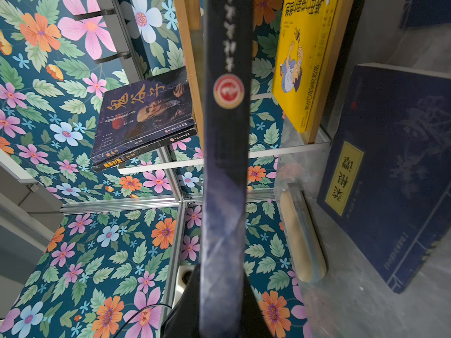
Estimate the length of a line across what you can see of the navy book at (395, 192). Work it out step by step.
True size ≈ 18.7 cm
Opposite edges: (375, 269), (428, 71)
Apparent size = sqrt((428 - 375)^2 + (269 - 71)^2) = 205 px
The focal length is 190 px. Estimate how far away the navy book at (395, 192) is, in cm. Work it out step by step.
Distance from the camera = focal length * true size / apparent size = 190 * 18.7 / 205 = 17.3 cm
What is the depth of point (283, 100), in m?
0.355
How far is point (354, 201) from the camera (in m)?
0.230
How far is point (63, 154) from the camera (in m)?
0.676
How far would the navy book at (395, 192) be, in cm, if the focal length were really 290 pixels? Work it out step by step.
Distance from the camera = focal length * true size / apparent size = 290 * 18.7 / 205 = 26.5 cm
